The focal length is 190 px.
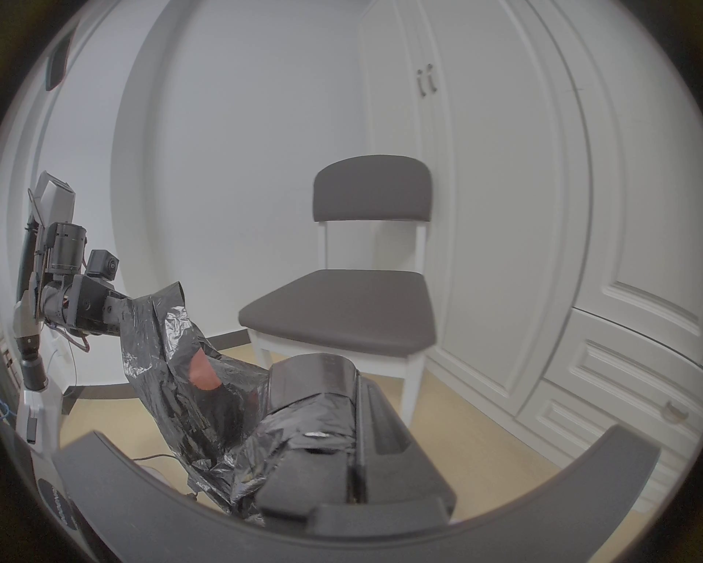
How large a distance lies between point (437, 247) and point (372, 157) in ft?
1.155

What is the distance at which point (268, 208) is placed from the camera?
0.858 meters

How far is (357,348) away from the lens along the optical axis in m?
0.284

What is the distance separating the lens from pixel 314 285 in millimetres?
495

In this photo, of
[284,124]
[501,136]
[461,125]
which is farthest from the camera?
[284,124]

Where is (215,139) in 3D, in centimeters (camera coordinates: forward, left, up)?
(63.2, 63.5, 66.6)

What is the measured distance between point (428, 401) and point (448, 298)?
1.239ft

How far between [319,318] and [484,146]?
55.7 cm

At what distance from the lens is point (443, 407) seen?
0.552m

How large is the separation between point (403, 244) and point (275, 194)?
664mm

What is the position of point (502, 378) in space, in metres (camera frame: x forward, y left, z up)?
(0.416, -0.436, -0.276)

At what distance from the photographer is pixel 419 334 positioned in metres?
0.261

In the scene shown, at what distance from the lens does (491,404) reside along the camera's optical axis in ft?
1.485

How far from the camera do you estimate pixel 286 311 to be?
357 mm

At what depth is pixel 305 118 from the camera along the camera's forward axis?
786mm

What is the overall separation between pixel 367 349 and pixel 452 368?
0.504 meters

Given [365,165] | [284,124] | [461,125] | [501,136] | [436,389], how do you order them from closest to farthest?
1. [501,136]
2. [461,125]
3. [365,165]
4. [436,389]
5. [284,124]

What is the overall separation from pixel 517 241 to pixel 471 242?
126 mm

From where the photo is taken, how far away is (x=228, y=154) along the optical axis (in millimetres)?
689

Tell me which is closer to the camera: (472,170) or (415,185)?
(472,170)

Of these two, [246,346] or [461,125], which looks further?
[246,346]

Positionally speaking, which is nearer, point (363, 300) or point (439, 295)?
point (363, 300)

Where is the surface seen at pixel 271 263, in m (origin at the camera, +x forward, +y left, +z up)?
(0.941, 0.416, 0.096)
